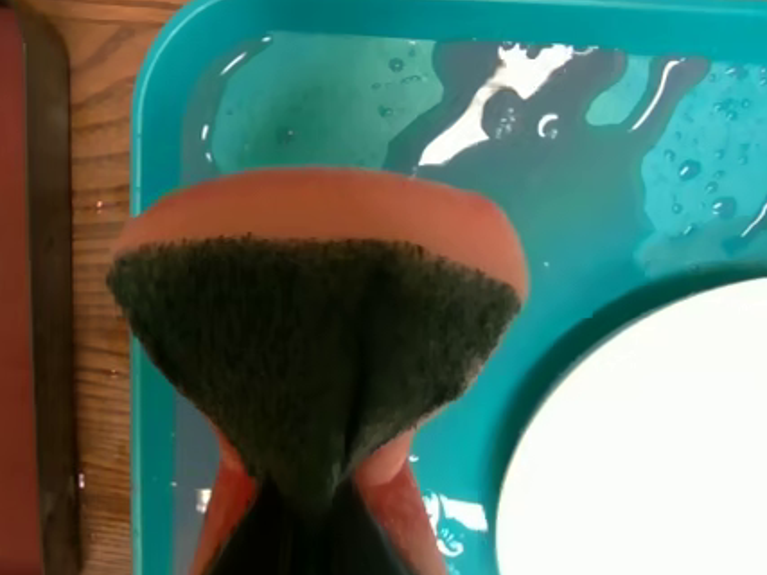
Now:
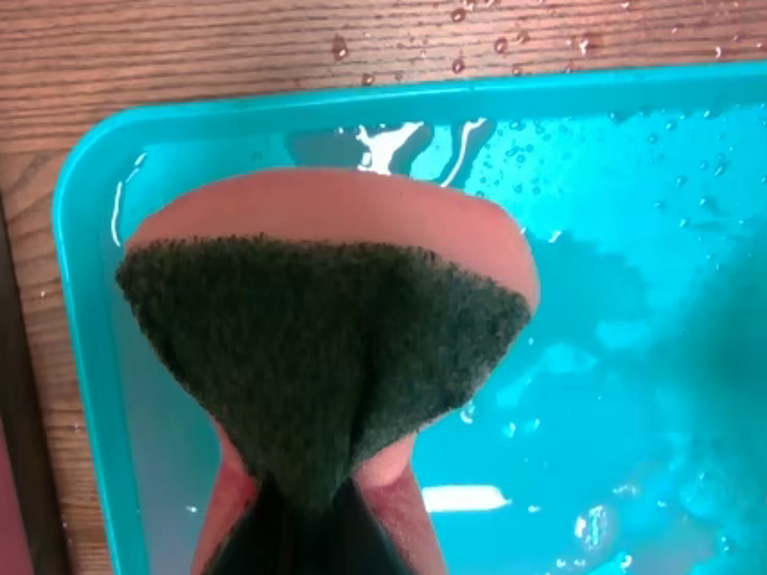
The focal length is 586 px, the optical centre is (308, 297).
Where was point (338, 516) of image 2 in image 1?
on the gripper
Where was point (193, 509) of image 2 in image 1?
hidden
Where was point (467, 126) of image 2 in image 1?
[671, 63]
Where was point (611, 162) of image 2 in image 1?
out of view
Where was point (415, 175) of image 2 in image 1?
[591, 118]
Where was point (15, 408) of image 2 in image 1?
[47, 337]
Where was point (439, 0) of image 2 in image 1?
out of view
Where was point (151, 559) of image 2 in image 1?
[177, 544]
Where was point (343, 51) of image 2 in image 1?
out of view
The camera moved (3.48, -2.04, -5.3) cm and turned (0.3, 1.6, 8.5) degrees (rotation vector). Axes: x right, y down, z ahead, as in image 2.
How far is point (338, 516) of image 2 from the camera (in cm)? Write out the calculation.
Match in image 1: it moves with the camera, so can't triangulate
Depth by eye ~ 7.6 cm
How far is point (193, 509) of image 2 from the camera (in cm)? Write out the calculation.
Match in image 1: hidden, so can't triangulate
Depth by eye ~ 29.9 cm
